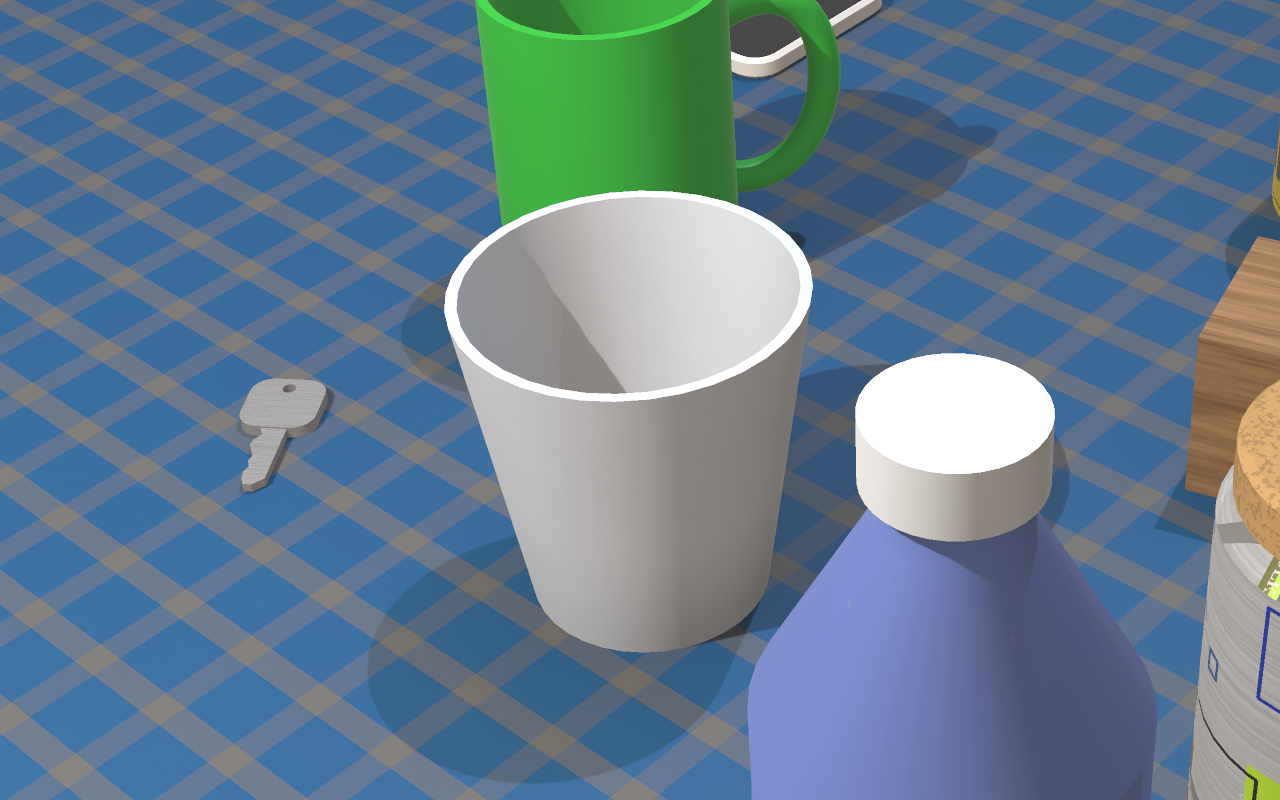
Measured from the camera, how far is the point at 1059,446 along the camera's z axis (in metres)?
0.679

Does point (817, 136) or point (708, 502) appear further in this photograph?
point (817, 136)

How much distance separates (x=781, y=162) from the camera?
29.68 inches

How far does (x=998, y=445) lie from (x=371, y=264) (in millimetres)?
438

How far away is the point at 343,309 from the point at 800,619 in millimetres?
382

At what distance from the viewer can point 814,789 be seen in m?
0.388

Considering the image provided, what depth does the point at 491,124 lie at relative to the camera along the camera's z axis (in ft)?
2.364

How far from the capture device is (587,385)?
0.649 metres

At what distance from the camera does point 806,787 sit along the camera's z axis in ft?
1.275

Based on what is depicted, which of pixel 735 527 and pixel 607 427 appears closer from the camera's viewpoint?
pixel 607 427

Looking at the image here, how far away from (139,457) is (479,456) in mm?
99

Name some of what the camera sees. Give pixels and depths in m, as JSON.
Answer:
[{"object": "key", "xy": [278, 422], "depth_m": 0.706}]

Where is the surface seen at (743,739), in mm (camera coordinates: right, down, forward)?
(25, 83, 596)

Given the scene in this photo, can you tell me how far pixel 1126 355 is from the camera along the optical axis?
2.330 ft

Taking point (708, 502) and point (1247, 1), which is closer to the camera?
point (708, 502)

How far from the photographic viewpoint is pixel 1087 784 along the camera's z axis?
1.254 feet

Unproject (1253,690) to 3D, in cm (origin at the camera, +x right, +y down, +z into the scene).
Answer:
(12.4, 5.9, 49.5)

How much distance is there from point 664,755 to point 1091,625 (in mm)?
223
